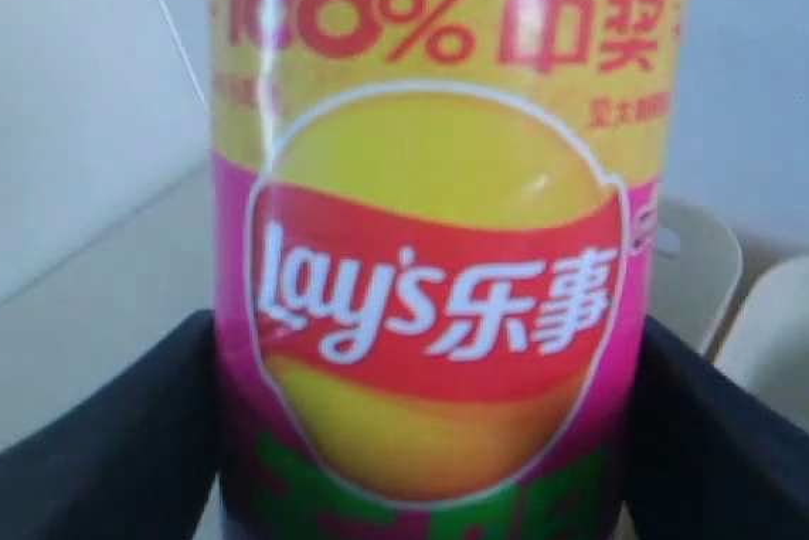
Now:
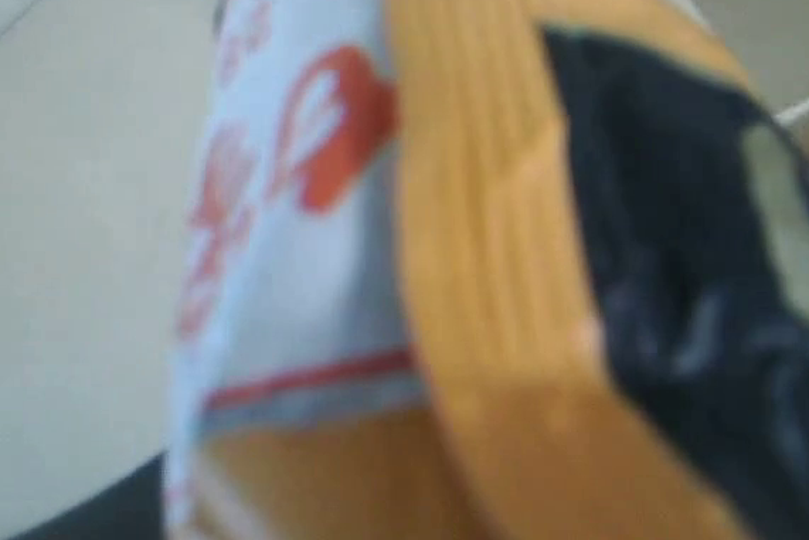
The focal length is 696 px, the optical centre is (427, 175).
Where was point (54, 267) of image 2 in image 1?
out of view
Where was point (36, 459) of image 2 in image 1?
out of view
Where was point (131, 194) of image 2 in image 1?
out of view
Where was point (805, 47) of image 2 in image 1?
out of view
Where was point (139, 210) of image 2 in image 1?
out of view
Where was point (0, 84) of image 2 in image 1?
out of view
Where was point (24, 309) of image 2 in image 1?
out of view
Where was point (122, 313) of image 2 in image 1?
out of view
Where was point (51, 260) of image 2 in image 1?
out of view
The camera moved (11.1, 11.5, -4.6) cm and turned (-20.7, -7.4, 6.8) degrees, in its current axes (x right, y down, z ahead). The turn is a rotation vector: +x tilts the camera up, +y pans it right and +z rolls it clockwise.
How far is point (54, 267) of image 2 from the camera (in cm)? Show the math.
Match in image 1: out of view, so can't triangulate
Estimated depth ≈ 59.8 cm
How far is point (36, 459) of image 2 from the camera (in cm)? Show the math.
Match in image 1: out of view, so can't triangulate
Estimated depth ≈ 49.7 cm
